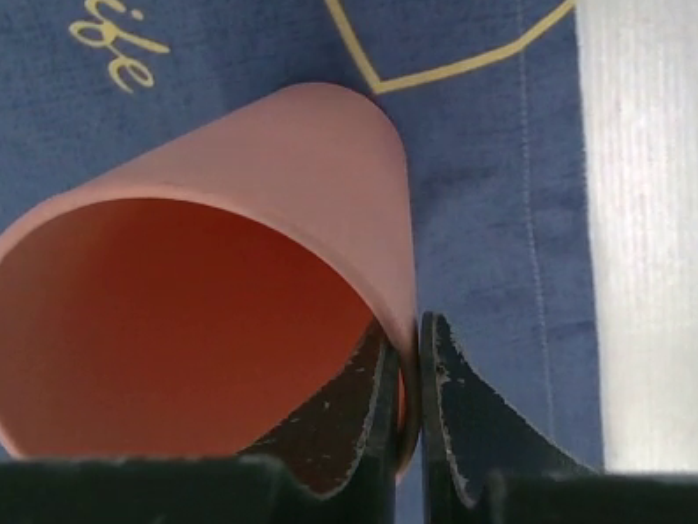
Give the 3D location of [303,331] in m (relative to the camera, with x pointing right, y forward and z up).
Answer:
(-0.013, 0.204, -0.020)

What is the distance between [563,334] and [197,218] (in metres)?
0.145

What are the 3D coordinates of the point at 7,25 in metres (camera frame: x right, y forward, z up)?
(-0.114, 0.240, 0.079)

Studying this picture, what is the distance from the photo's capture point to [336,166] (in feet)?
0.509

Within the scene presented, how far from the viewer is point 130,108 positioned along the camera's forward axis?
24.7 cm

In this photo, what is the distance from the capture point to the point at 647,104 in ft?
0.729

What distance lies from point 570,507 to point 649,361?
0.846 ft

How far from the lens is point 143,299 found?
183mm

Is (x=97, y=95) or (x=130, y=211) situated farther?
(x=97, y=95)

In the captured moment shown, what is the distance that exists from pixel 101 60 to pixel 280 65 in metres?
0.062

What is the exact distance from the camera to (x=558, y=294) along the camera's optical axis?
0.255 m

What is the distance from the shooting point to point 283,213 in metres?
0.113

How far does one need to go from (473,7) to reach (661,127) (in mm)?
77

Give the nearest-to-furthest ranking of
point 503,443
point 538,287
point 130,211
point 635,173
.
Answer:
point 503,443 < point 130,211 < point 635,173 < point 538,287

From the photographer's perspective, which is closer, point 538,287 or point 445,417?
point 445,417

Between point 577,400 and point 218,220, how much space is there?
0.530ft

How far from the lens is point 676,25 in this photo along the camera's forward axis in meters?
0.211

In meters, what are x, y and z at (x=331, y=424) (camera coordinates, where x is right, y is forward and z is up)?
(-0.002, 0.088, -0.020)

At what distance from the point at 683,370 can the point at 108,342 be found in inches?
8.40

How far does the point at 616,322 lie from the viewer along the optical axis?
10.19 inches

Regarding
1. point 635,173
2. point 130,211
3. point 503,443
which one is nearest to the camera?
point 503,443

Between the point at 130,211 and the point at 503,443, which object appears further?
the point at 130,211

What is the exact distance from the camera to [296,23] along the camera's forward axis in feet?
0.742
